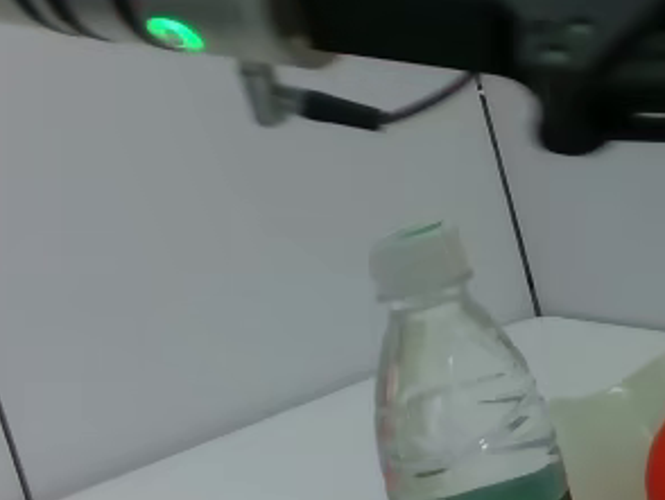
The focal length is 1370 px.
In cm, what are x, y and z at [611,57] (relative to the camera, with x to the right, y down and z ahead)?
(6.7, -4.6, 32.5)

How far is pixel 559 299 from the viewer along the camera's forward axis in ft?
3.379

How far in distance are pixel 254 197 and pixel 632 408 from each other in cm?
41.6

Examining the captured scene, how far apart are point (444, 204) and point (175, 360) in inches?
9.17

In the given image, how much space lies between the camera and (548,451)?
1.446ft

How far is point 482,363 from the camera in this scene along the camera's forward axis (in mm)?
437

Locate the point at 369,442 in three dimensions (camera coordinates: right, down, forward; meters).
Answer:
(0.023, 0.120, 0.853)

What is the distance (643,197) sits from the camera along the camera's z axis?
2.935 feet

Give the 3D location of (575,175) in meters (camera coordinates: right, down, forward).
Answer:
(0.171, -0.053, 0.957)

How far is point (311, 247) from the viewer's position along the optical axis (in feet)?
3.258

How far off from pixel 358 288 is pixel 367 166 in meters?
0.090

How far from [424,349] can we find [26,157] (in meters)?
0.538

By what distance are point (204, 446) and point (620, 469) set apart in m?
0.408

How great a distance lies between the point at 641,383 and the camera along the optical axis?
63.3 cm

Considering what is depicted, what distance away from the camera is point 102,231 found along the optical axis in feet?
3.076

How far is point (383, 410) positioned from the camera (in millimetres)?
450

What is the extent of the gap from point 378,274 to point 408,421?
1.90 inches

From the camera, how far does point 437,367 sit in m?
0.437
